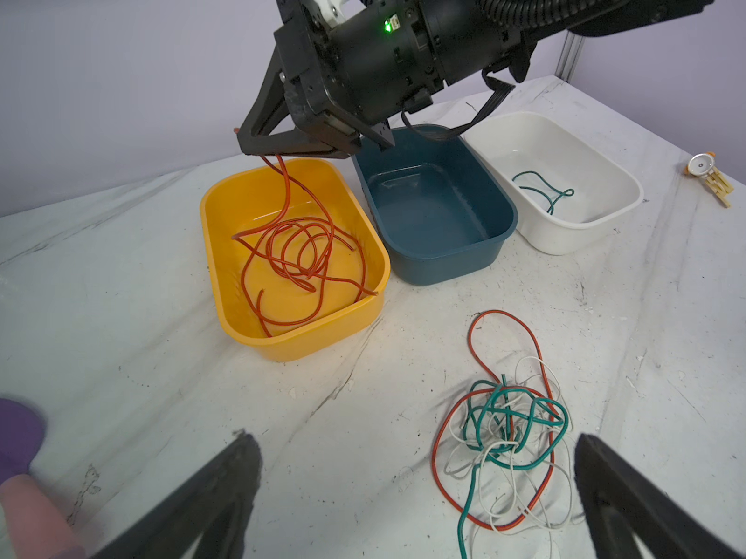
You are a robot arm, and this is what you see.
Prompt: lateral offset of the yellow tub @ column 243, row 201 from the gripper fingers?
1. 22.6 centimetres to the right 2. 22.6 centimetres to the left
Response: 2.

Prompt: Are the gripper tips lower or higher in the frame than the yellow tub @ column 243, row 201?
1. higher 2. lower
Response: 2.

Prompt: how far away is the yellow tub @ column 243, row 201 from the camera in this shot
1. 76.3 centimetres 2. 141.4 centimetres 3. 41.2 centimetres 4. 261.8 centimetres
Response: 3.

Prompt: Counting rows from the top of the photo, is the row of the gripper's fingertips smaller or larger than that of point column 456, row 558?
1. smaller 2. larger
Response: 1.

